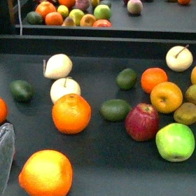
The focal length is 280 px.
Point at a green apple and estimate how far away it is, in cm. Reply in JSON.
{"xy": [175, 142], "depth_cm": 58.8}
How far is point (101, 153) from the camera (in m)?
0.642
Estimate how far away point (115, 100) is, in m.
0.750
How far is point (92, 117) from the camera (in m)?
0.748
